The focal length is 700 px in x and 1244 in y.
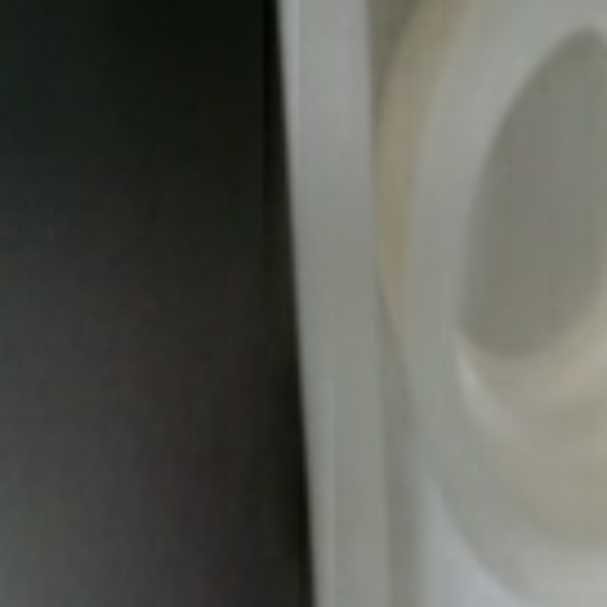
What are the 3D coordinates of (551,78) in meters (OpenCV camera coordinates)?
(0.029, -0.015, 0.084)

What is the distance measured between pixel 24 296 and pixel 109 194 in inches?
0.53

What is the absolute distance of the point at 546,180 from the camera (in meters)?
0.09

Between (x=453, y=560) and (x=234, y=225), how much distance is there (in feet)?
0.11

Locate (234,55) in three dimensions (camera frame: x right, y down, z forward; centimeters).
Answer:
(-0.8, -1.7, 8.5)

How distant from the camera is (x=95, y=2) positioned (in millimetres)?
84

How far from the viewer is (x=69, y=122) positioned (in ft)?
0.28

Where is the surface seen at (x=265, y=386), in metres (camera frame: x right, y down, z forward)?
(-0.005, 0.006, 0.087)

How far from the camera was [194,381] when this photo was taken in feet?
0.30

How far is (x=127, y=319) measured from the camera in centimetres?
9.0

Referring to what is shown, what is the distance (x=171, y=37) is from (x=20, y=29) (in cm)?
1.8

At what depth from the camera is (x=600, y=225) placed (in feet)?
0.28

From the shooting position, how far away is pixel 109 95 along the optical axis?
8.6cm

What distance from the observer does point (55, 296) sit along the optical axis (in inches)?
3.51

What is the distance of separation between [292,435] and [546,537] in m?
0.03

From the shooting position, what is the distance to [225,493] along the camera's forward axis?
9.4 centimetres
